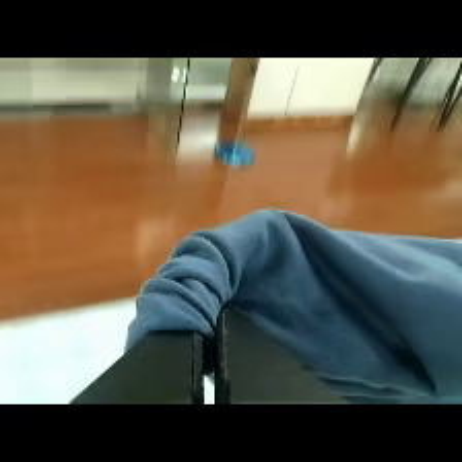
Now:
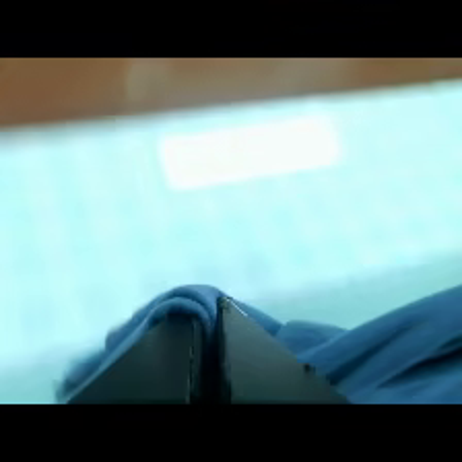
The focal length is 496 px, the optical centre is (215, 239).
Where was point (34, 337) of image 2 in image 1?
out of view
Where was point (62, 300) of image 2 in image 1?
out of view
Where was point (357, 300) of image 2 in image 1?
out of view
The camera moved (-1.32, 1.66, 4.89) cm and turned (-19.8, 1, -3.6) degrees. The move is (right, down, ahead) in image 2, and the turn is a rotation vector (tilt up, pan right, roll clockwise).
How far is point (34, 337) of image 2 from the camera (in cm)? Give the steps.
Same point in image 1: out of view, so can't triangulate
Depth by eye ≈ 59.5 cm
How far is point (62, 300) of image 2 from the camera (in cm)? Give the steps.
Same point in image 1: out of view, so can't triangulate
Depth by eye ≈ 62.9 cm
